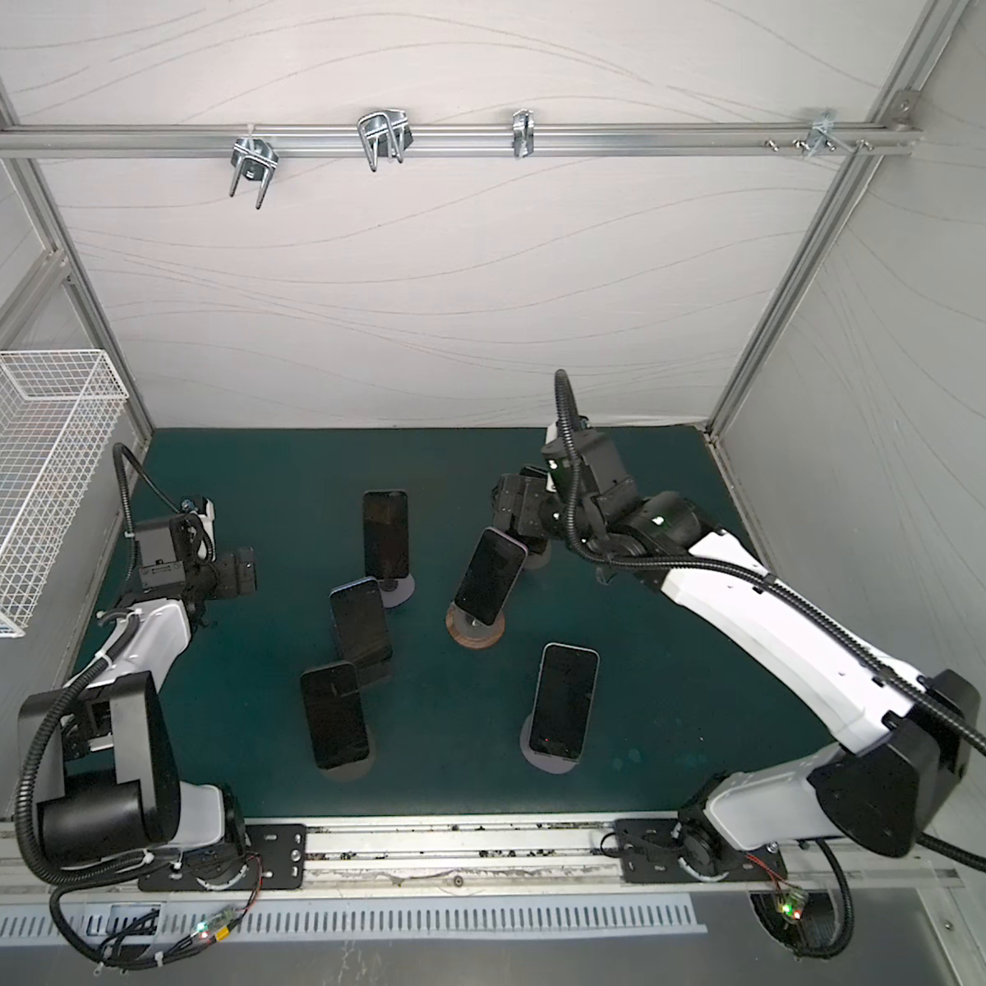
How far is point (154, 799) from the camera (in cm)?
43.3
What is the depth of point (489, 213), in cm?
91.8
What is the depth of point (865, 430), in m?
0.880
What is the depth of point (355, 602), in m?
0.816
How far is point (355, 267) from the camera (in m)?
0.987
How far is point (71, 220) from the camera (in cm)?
93.2
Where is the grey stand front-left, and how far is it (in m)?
(347, 773), 0.807 m
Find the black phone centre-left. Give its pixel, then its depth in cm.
(359, 615), 82.2 cm
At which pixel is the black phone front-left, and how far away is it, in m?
(331, 697), 0.750 m
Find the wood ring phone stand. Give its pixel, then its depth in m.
(468, 632), 0.950 m
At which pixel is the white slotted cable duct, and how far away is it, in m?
(133, 930), 0.723 m
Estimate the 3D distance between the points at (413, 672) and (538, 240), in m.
0.712
